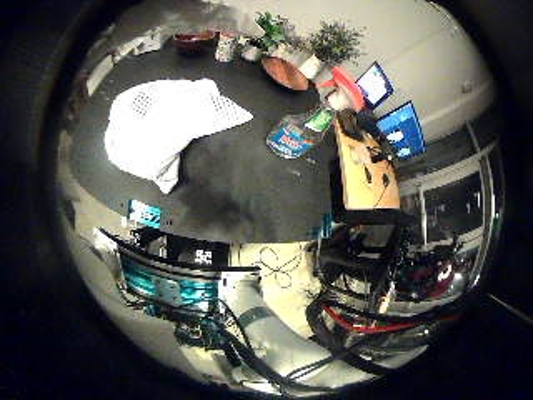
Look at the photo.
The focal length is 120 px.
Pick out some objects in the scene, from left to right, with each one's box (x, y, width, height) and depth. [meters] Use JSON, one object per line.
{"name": "brown wooden bowl", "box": [262, 57, 46, 33], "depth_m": 0.508}
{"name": "clear spray bottle", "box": [266, 67, 99, 91], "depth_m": 0.295}
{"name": "red cap", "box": [316, 67, 49, 45], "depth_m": 0.166}
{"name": "wooden desk", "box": [335, 120, 65, 90], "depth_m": 0.677}
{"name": "computer monitor", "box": [356, 62, 37, 48], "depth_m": 0.567}

